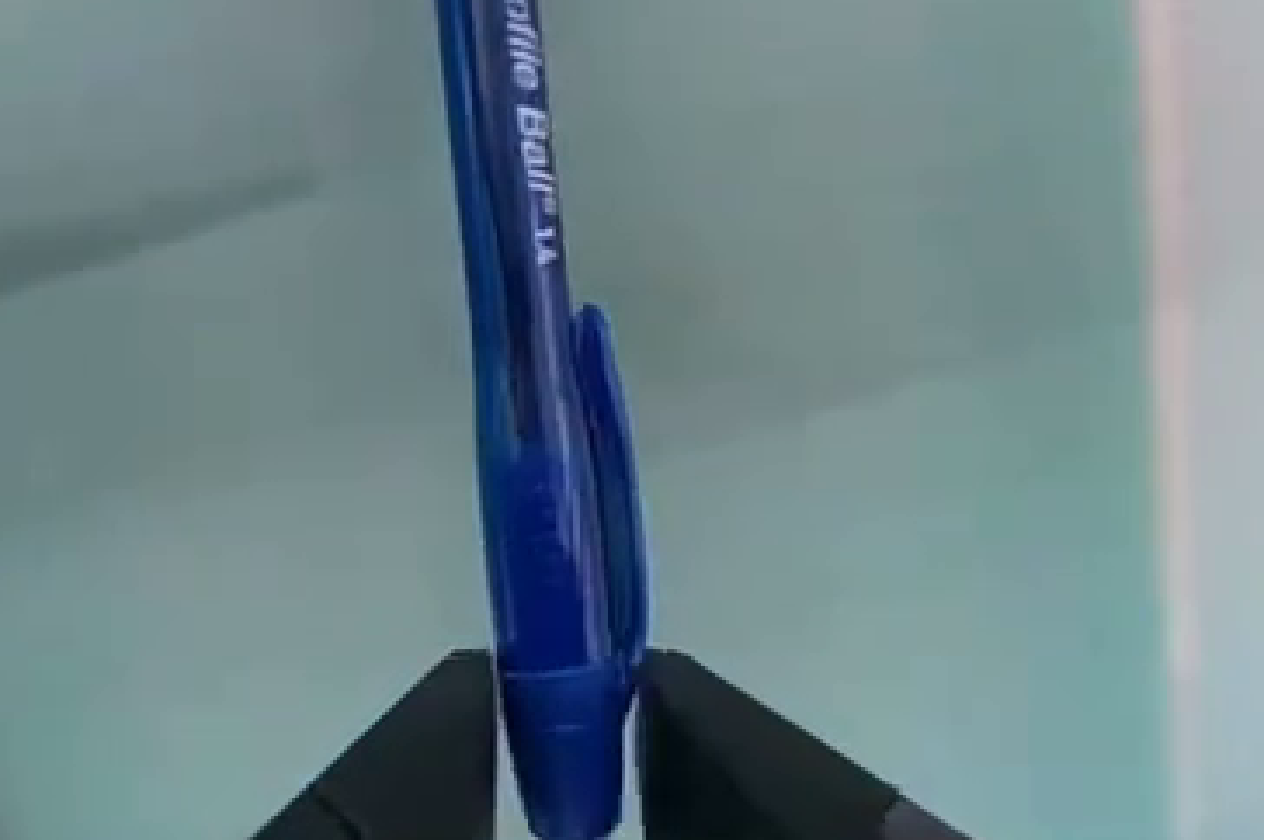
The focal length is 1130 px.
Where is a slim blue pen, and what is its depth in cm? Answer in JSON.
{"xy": [560, 508], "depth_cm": 9.8}
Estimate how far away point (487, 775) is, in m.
0.083
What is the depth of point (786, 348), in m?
0.138
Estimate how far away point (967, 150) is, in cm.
12.9
